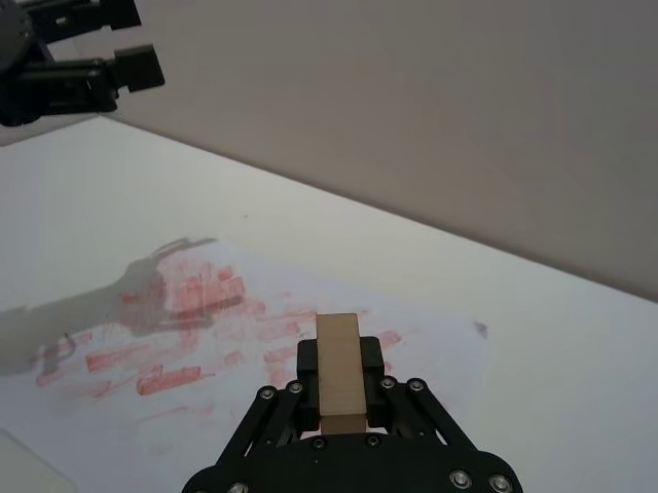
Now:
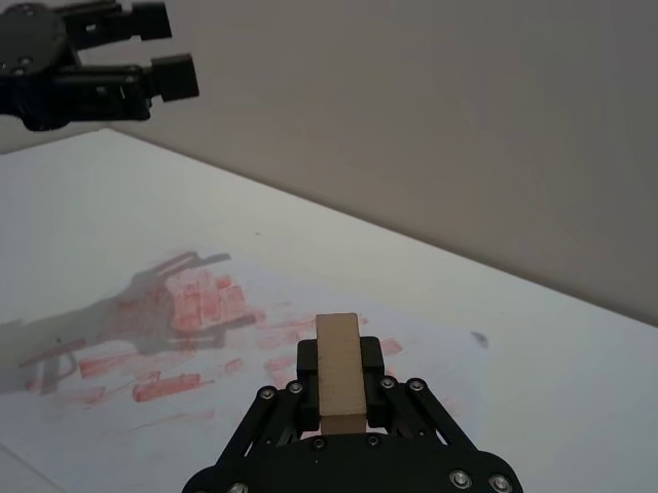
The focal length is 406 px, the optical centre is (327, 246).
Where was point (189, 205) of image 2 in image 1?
[188, 194]
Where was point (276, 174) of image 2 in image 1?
[274, 158]
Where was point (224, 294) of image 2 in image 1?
[226, 286]
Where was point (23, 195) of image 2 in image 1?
[25, 189]
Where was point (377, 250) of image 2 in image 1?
[376, 235]
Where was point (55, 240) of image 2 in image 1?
[57, 235]
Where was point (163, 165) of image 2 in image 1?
[162, 153]
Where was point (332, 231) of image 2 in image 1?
[330, 217]
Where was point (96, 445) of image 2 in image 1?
[104, 438]
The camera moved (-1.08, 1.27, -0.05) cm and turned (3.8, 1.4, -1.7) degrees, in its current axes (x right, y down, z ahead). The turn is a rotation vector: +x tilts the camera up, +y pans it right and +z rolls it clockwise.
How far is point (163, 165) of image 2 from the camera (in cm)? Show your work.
Same point in image 1: (162, 153)
Lens distortion: small
Without the rotation = (162, 153) rotated by (-3.8, -1.4, 1.7) degrees = (155, 175)
Shift in y = 175 - 165 = 10 px
Pixels from centre = 175 - 246 = -71 px
Depth = (focal length * move down - pixels from centre * move ahead) / shift = (406 * 1.27 - (-71) * (-0.05)) / 10 = (515.62 - 3.55) / 10 = 512.07 / 10 = 51.2 cm
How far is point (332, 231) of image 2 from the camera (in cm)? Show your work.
Same point in image 1: (330, 217)
Lens distortion: small
Without the rotation = (330, 217) rotated by (-3.8, -1.4, 1.7) degrees = (321, 244)
Shift in y = 244 - 231 = 13 px
Pixels from centre = 244 - 246 = -2 px
Depth = (focal length * move down - pixels from centre * move ahead) / shift = (406 * 1.27 - (-2) * (-0.05)) / 13 = (515.62 - 0.1) / 13 = 515.52 / 13 = 39.7 cm
